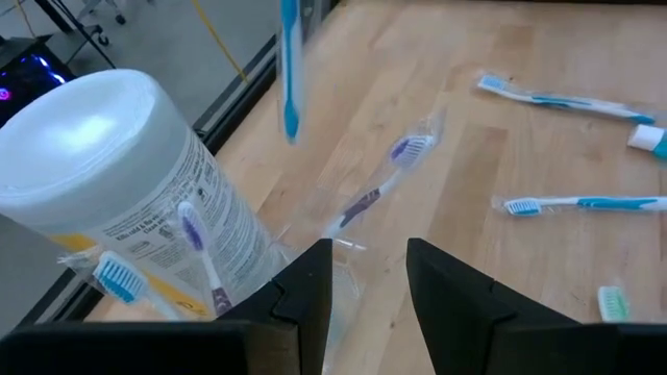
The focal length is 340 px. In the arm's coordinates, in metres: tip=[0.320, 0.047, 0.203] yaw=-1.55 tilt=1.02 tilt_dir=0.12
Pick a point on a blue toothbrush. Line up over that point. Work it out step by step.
Blue toothbrush: at (526, 206)
Going straight down, the gripper lands at: (389, 371)
Error right in the picture ≈ 0.144 m
Error up in the picture ≈ 0.134 m
Picture right, in the arm's axes = (cos(yaw), sin(yaw)) = (cos(-1.55), sin(-1.55)) = (0.021, -1.000)
Picture up, in the arm's axes = (-sin(yaw), cos(yaw)) = (1.000, 0.021)
Move = error right · picture right + error up · picture up = 0.144 · (0.021, -1.000) + 0.134 · (1.000, 0.021) = (0.137, -0.141) m
Goal = tip + move = (0.320, 0.047) + (0.137, -0.141) = (0.457, -0.094) m
Length of the move = √(0.137² + (-0.141)²) = 0.197 m
Already lined up (within 0.02 m)? 0.197 ≥ 0.02, so no
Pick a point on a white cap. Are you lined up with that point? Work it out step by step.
White cap: at (647, 134)
Going straight down, the gripper lands at: (389, 371)
Error right in the picture ≈ 0.274 m
Error up in the picture ≈ 0.197 m
Picture right, in the arm's axes = (cos(yaw), sin(yaw)) = (cos(-1.55), sin(-1.55)) = (0.021, -1.000)
Picture up, in the arm's axes = (-sin(yaw), cos(yaw)) = (1.000, 0.021)
Move = error right · picture right + error up · picture up = 0.274 · (0.021, -1.000) + 0.197 · (1.000, 0.021) = (0.203, -0.270) m
Goal = tip + move = (0.320, 0.047) + (0.203, -0.270) = (0.523, -0.223) m
Length of the move = √(0.203² + (-0.270)²) = 0.338 m
Lined up (within 0.02 m)? 0.338 ≥ 0.02, so no
